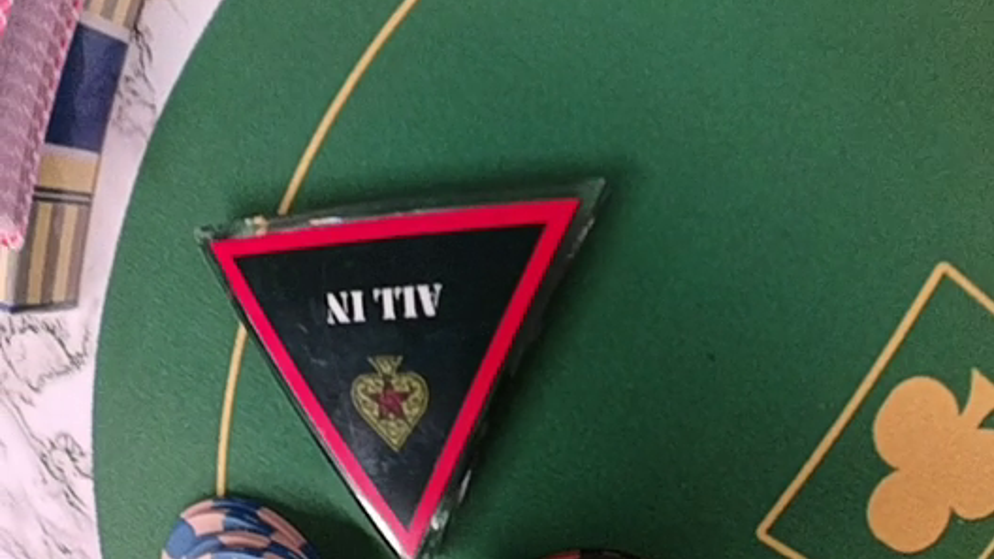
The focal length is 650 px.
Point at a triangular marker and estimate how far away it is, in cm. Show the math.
Pixel: (390, 319)
Opposite edges: (400, 208), (437, 534)
Size in the image = √((437 − 400)² + (534 − 208)²) = 328 px
True size ≈ 5.0 cm
Distance from the camera = focal length × true size ÷ size in the image = 650 × 5.0 ÷ 328 = 9.9 cm
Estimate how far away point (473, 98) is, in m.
0.100
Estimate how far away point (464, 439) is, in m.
0.094
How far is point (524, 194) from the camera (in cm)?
9.1
